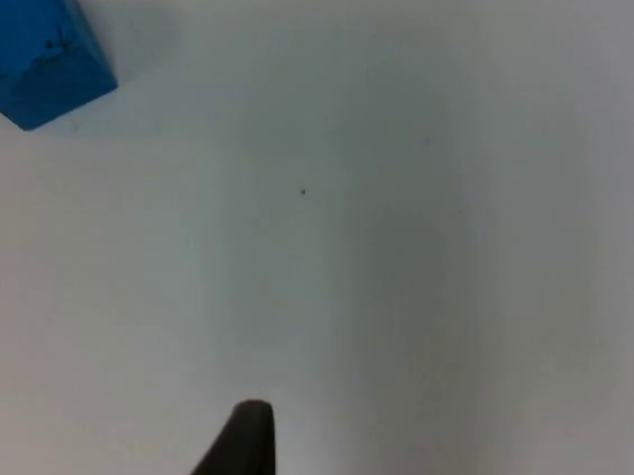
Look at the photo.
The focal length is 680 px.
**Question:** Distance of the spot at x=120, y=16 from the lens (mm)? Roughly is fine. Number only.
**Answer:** 337

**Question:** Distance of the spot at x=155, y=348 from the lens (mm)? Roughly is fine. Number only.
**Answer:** 308

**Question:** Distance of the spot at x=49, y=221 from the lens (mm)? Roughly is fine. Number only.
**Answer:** 320

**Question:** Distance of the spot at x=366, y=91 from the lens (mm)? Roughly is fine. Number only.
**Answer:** 329

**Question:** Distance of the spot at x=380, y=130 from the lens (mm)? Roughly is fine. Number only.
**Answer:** 325

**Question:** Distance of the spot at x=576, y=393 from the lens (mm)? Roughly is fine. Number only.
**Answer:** 303

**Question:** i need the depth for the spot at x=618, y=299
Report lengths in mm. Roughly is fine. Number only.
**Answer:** 310

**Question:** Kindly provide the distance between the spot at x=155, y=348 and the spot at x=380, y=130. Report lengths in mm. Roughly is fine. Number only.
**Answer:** 146

